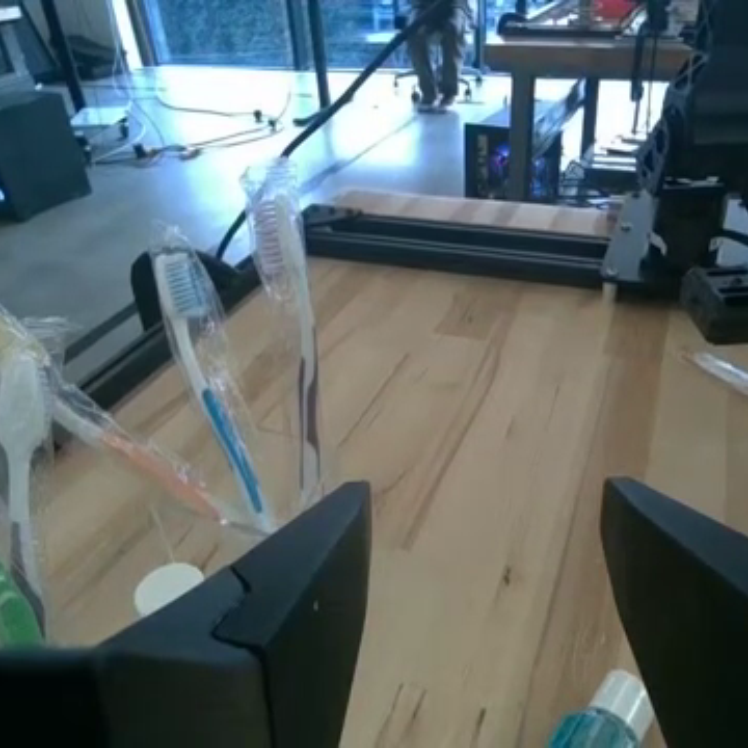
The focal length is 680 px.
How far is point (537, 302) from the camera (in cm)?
57.4
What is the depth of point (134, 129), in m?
4.136
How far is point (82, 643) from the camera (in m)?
0.316
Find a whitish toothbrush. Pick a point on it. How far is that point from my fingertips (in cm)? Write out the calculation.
Where the fingertips would meet: pixel (494, 498), depth ≈ 11.0 cm
Whitish toothbrush: pixel (19, 404), depth ≈ 21.6 cm
Forward = object depth - fingertip depth = 21.6 - 11.0 = 10.6 cm
Right of the fingertips ≈ -14.3 cm
Down from the fingertips ≈ -1.1 cm
Straight-line distance = √(forward² + right² + down²) = √(10.6² + (-14.3)² + (-1.1)²) = 17.8 cm
